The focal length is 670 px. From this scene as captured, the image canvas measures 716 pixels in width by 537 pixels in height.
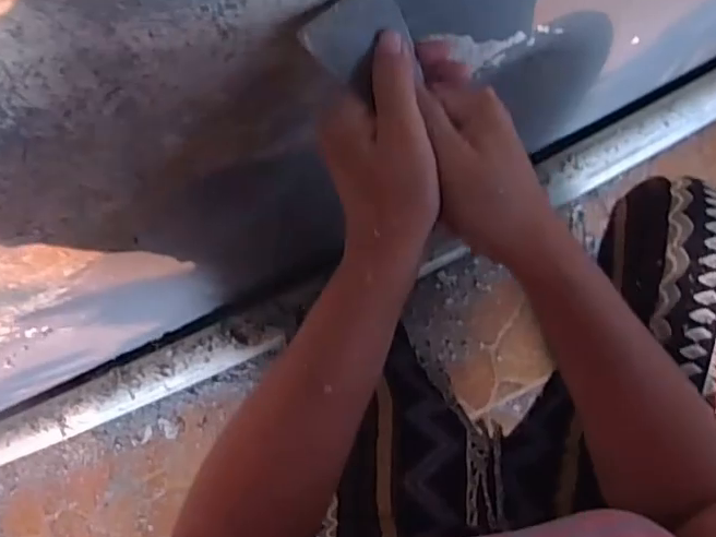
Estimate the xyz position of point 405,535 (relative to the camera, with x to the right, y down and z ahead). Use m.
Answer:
(0.048, 0.226, 0.544)

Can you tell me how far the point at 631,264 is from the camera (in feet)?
1.43

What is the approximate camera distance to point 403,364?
64.2 centimetres

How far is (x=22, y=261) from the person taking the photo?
45.1cm

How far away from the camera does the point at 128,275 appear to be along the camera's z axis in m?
0.58

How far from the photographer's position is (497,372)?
2.741 ft

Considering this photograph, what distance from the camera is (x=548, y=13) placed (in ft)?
1.58

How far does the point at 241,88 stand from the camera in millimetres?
391

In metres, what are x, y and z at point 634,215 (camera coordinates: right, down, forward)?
(0.196, -0.035, 0.442)

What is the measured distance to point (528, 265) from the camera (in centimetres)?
36.1

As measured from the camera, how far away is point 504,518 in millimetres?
495
